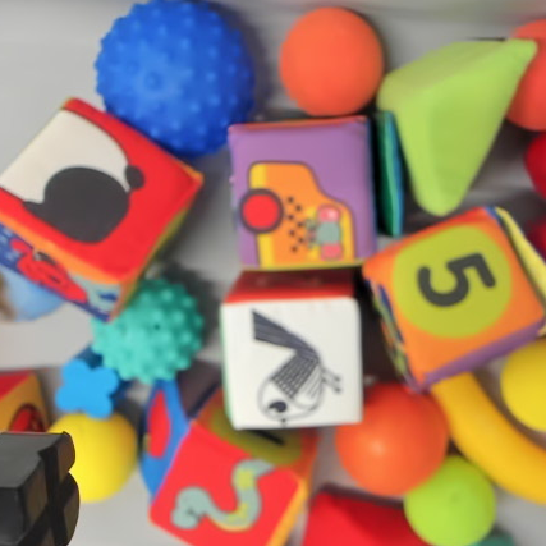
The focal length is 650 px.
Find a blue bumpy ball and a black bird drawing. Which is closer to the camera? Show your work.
Blue bumpy ball: at (178, 72), depth: about 33.4 cm
Black bird drawing: at (292, 361), depth: about 37.5 cm
Comparison: 33.4 < 37.5
Answer: blue bumpy ball
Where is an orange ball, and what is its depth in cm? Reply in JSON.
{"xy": [393, 437], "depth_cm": 40.4}
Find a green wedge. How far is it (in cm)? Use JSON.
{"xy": [453, 115], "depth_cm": 33.9}
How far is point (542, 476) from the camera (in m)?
0.44
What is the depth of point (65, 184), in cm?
32.2
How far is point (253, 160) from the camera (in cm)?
34.6
